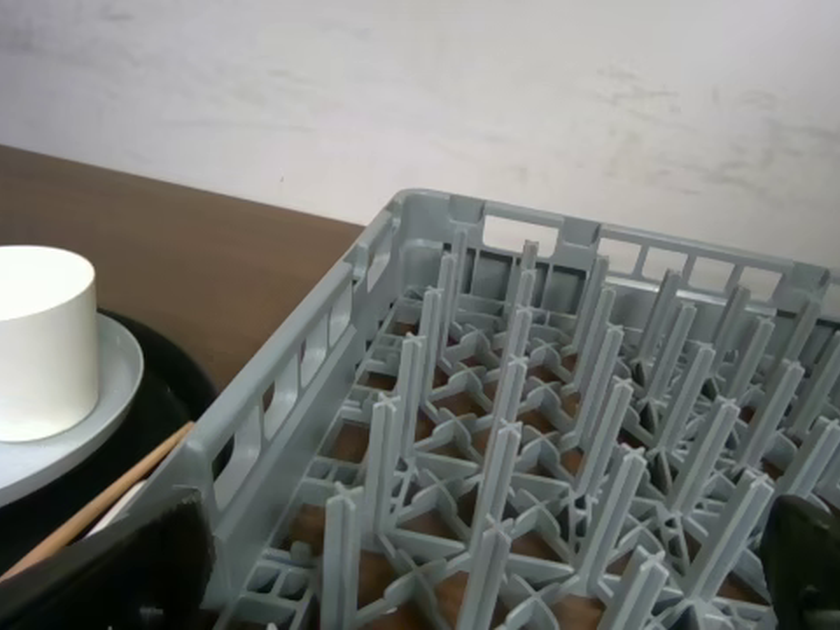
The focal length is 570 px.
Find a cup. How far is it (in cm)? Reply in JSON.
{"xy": [13, 347], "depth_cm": 25.4}
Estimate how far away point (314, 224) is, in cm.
62.5
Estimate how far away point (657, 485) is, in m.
0.339
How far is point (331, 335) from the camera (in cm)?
32.7
